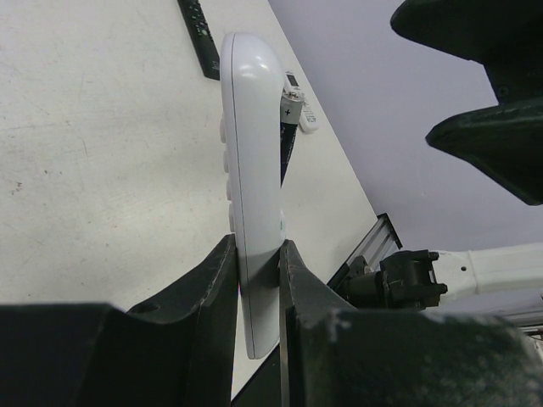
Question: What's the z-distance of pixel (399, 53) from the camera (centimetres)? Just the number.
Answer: 66.8

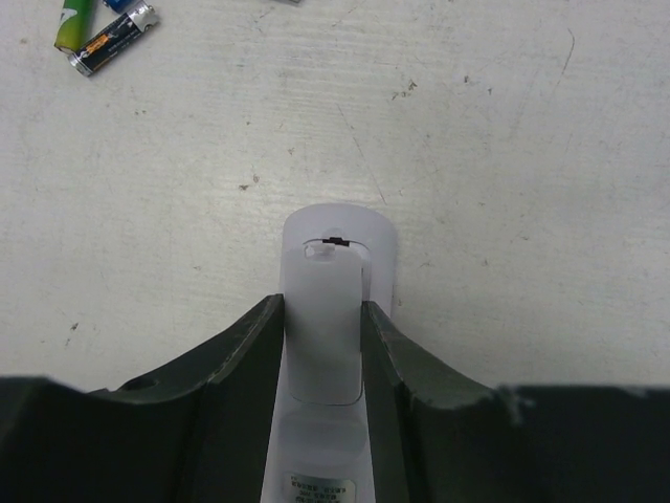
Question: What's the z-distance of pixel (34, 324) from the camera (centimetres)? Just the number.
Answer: 18.3

